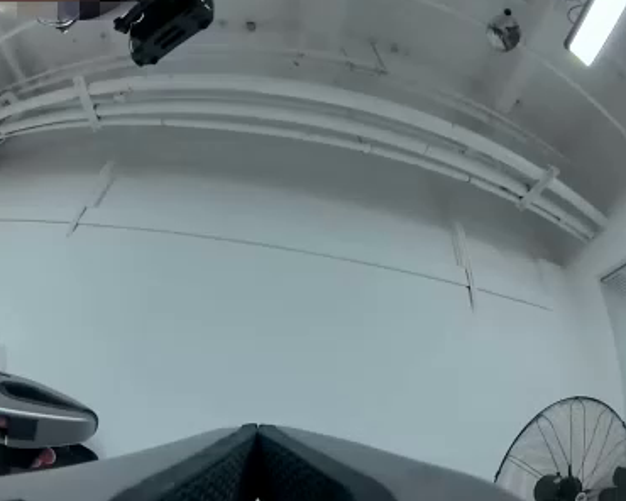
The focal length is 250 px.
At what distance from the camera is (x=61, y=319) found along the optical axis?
927mm

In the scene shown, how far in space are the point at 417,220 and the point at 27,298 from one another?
8.679 ft

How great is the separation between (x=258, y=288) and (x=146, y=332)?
2.006ft

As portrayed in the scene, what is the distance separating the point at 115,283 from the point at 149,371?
0.554 m

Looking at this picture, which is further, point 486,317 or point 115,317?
point 486,317

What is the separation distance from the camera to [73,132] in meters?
1.936

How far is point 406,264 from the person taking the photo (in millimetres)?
1583

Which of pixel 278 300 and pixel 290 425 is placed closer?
pixel 290 425

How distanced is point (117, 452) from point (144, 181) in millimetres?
1737

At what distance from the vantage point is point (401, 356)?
48.42 inches

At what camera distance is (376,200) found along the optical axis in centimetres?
191.6

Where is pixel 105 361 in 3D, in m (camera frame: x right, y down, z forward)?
(-0.975, 0.495, 0.877)

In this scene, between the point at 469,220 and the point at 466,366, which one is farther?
the point at 469,220

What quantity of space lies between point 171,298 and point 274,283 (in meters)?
0.546

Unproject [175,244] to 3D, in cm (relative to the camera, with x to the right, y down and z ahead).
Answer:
(-78.1, -5.9, 134.0)

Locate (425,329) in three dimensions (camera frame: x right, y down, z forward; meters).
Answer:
(0.634, 0.409, 1.354)

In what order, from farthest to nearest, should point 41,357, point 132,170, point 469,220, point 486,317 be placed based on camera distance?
point 469,220
point 132,170
point 486,317
point 41,357

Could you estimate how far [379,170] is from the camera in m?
2.163

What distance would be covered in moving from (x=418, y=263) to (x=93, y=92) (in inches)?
93.99

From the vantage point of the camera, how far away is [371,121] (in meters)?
1.519

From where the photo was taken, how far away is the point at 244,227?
1.511m

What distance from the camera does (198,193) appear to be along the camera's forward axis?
5.343 ft

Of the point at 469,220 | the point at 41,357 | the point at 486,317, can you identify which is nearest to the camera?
the point at 41,357
